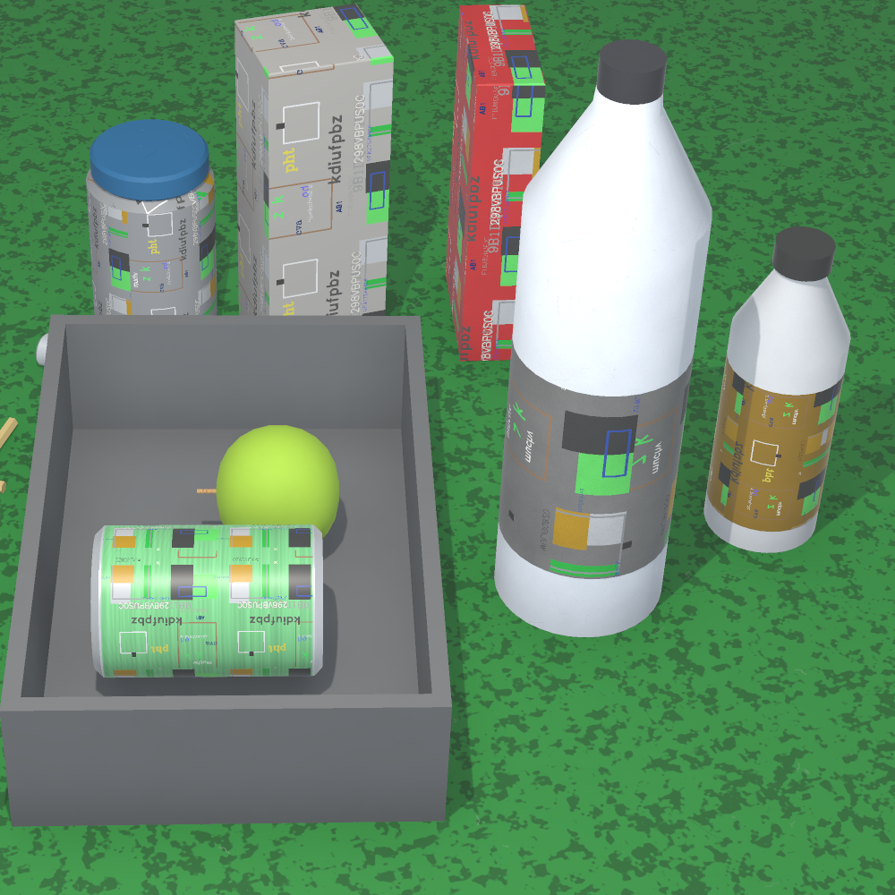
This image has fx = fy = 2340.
1. What's the camera's distance to the can seen at (207, 600) in meters? A rough figure will do.
1.1
2. Tell me the distance from the viewpoint to the box seen at (490, 172). Use meters. A rough figure will do.
1.3
3. Estimate the distance between the camera and the bottle seen at (779, 401). Use meters. A rough figure will do.
1.2
4. In this picture, how far from the camera is pixel (507, 97) in meters? A rough figure will do.
1.3
5. What's the camera's distance to pixel (413, 187) in meters? A rough figure will do.
1.5
6. Work out how far the can seen at (207, 600) is from the bottle seen at (779, 401). Use meters. A rough figure will do.
0.3
